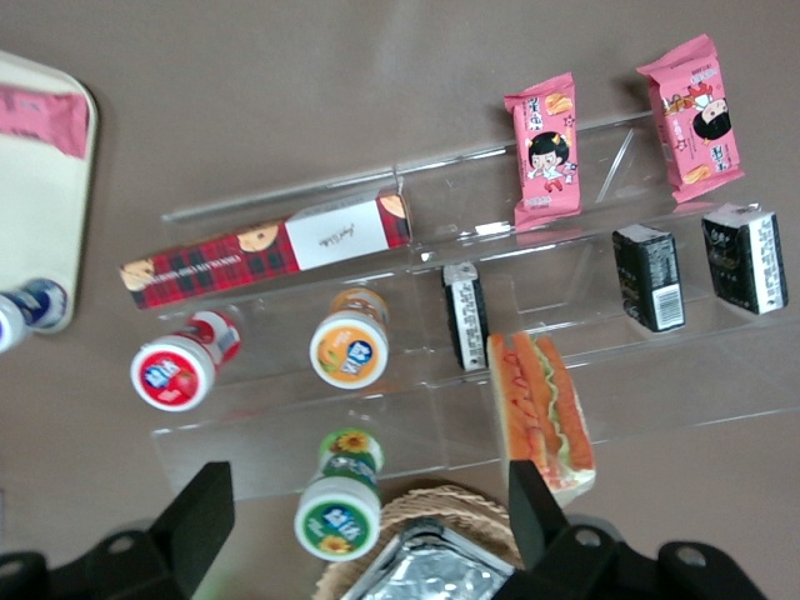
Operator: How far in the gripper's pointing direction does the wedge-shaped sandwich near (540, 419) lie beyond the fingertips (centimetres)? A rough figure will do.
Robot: 14 centimetres.
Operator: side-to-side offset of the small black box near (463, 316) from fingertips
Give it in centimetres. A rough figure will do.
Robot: Right 5 centimetres.
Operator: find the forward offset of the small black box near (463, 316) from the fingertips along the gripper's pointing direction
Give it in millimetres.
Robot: 208 millimetres.
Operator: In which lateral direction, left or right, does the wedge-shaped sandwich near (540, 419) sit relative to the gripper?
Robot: Right.
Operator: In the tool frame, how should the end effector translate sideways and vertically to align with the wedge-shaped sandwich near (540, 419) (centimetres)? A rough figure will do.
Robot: Right 9 centimetres, down 4 centimetres.
